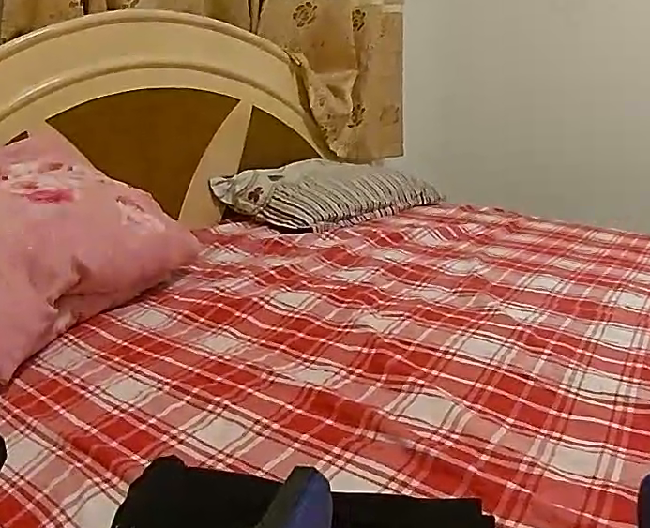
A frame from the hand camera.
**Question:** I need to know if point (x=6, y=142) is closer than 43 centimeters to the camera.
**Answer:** no

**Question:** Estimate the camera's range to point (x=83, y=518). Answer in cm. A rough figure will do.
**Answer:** About 45 centimeters from the camera.

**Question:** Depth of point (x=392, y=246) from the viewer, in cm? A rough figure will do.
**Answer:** About 123 centimeters.

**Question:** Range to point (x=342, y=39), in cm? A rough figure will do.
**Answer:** Somewhere near 179 centimeters.

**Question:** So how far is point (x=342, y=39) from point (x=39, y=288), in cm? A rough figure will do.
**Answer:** The distance is about 136 centimeters.

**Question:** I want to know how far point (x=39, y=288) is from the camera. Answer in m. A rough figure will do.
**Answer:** The depth is 0.75 meters.

